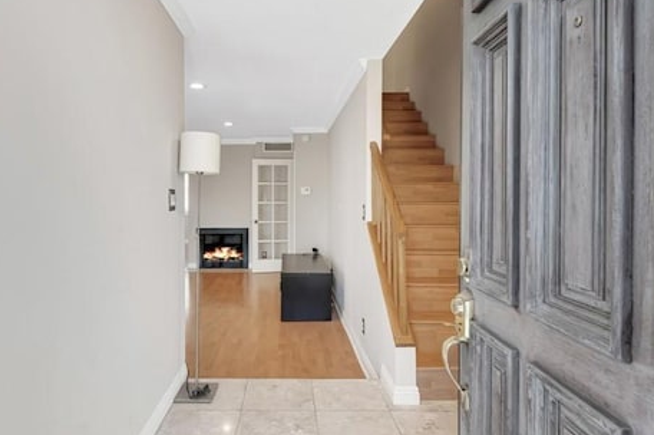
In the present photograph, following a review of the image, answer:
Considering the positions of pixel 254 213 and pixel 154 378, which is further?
pixel 254 213

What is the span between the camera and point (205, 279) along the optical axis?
700 centimetres

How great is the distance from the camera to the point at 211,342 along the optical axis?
389 cm

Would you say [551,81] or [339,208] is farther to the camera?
[339,208]

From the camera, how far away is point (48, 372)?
1238 millimetres

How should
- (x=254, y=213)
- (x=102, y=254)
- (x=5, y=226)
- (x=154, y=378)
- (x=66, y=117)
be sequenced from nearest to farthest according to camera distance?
(x=5, y=226) < (x=66, y=117) < (x=102, y=254) < (x=154, y=378) < (x=254, y=213)

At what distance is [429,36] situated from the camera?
466 cm

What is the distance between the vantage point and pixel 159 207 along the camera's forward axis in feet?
7.58

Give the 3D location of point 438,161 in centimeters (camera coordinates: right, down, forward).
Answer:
(108, -56, 429)

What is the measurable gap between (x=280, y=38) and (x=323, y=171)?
165 inches

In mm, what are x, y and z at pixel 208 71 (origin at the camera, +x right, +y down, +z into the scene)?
(-1048, -1289, 3584)

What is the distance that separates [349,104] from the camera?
445 centimetres

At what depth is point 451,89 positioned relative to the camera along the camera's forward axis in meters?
4.13

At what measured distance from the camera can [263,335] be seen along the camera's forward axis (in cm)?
418

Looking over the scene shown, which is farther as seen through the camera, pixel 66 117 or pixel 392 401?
pixel 392 401

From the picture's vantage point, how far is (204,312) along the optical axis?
16.4 ft

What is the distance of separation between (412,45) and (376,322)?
11.7ft

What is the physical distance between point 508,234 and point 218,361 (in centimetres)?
306

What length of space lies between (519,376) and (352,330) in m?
3.41

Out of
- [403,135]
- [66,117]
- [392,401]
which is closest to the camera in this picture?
[66,117]

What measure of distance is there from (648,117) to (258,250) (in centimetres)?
743

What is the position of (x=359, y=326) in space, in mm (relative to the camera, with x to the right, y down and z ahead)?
(269, 962, 3877)

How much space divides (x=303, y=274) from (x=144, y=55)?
3.19m
